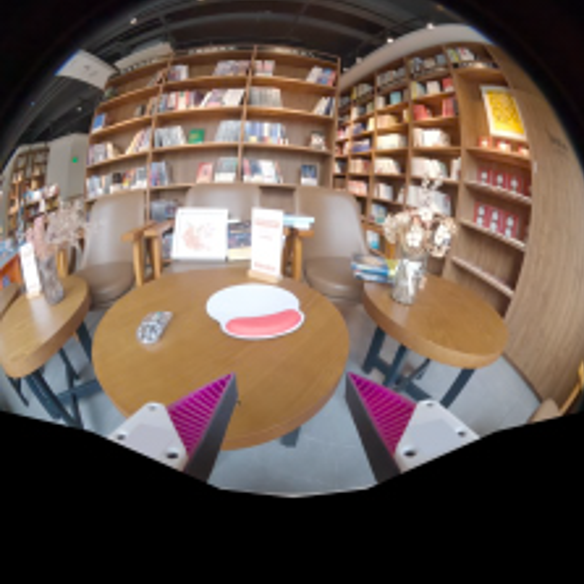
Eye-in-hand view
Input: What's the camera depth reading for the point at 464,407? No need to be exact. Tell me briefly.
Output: Maybe 80 centimeters.
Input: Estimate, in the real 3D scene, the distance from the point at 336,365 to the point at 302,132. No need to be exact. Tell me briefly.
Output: Looks like 243 centimeters.
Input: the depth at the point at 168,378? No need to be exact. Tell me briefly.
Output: Estimated at 32 centimeters.
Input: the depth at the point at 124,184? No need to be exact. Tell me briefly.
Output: Its depth is about 165 centimeters.
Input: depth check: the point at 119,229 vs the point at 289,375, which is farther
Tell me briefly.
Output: The point at 119,229 is the more distant one.
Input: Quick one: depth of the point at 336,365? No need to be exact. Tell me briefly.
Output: It's about 40 centimeters away.
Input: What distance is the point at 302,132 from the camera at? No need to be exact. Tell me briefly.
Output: 200 centimeters.
